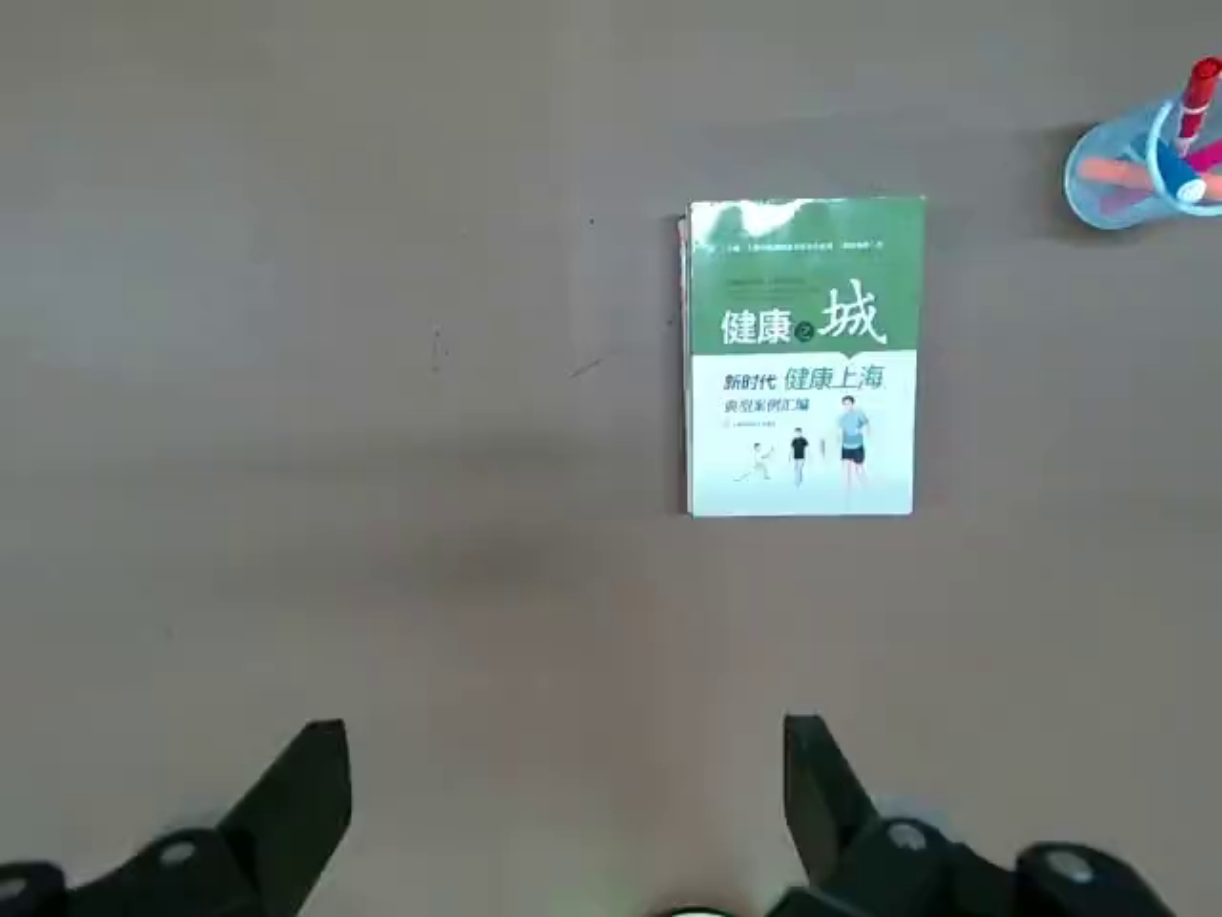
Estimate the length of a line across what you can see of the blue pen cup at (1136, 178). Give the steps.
True size ≈ 8.2 cm
Endpoints: (1070, 204), (1181, 161)
Apparent size = √((1181 − 1070)² + (204 − 161)²) = 119 px
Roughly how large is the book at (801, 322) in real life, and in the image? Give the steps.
True size ≈ 23.9 cm
Endpoints: (801, 199), (801, 514)
Apparent size = 514 − 199 = 315 px
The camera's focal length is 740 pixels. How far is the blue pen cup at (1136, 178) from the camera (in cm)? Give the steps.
Depth = focal length × true size / apparent size = 740 × 8.2 / 119 = 51.0 cm
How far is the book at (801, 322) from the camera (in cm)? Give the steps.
Depth = focal length × true size / apparent size = 740 × 23.9 / 315 = 56.1 cm
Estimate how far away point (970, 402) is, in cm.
60.9
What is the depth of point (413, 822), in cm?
68.9
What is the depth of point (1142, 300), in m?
0.593
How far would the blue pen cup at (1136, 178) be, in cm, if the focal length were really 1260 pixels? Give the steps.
Depth = focal length × true size / apparent size = 1260 × 8.2 / 119 = 86.8 cm
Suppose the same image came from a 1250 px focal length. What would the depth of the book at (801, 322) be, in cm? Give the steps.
Depth = focal length × true size / apparent size = 1250 × 23.9 / 315 = 94.8 cm
